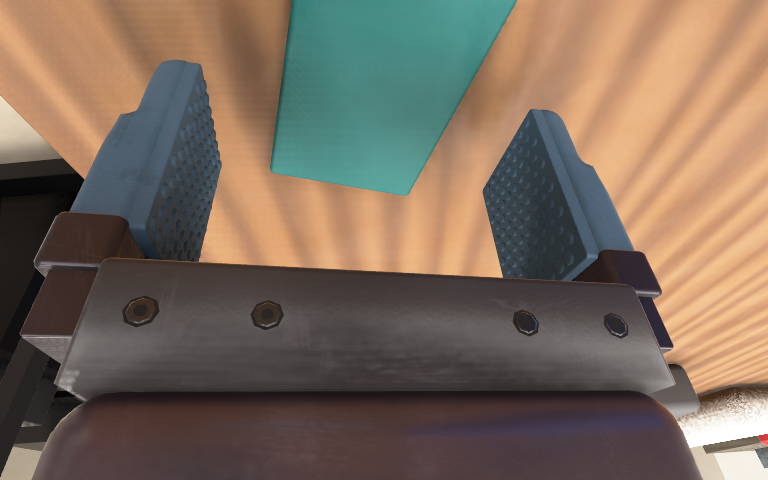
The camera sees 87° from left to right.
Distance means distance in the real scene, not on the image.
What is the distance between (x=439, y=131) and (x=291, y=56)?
58mm

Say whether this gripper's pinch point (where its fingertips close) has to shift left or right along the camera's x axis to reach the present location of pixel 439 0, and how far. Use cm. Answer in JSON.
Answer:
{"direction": "right", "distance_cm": 2.0}

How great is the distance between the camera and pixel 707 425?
1.881 feet

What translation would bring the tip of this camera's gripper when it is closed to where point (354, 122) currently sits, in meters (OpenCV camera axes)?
(-0.005, -0.010, 0.017)

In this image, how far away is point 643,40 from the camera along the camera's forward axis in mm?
129

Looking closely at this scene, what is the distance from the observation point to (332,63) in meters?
0.12

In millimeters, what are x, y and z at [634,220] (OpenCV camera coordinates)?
(130, -10, 212)

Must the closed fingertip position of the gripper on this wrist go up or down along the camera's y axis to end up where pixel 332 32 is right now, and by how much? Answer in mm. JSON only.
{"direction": "up", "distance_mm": 28}

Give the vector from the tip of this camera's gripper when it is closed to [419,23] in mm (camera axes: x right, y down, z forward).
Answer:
(15, -30, -11)

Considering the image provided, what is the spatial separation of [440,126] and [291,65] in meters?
0.06

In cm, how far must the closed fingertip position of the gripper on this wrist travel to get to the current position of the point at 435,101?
3.0

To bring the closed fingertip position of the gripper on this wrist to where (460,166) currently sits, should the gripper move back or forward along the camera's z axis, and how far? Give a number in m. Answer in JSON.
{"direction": "forward", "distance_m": 0.044}

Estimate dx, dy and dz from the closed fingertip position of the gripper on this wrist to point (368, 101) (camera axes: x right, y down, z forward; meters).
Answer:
(0.000, -0.015, 0.010)

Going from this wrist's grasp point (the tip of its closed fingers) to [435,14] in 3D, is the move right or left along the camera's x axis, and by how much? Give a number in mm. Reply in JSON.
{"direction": "right", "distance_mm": 20}

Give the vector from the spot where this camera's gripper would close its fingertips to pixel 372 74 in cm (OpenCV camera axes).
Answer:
(0.1, -2.1, 0.2)

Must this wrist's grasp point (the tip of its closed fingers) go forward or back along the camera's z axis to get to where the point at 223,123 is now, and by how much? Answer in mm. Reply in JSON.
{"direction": "forward", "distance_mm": 19}

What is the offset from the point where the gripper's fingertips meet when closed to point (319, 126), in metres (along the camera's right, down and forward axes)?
(-0.018, -0.009, 0.018)

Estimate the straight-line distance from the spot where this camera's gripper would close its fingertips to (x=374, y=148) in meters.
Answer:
0.03

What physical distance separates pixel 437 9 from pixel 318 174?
76 mm

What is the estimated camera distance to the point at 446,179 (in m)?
0.18
